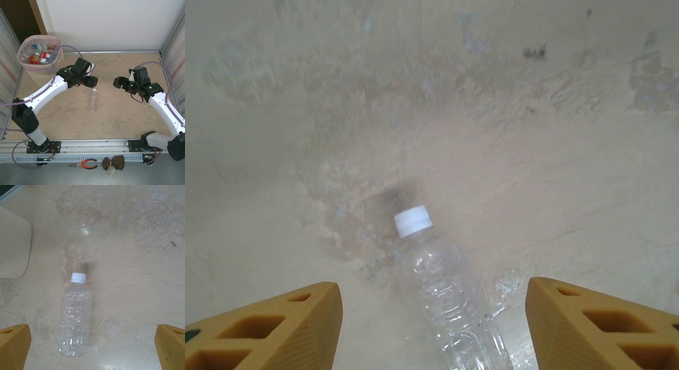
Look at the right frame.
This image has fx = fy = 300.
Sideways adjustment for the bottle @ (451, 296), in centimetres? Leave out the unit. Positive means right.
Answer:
1.7
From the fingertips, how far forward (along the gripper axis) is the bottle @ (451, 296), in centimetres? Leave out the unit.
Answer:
11.2
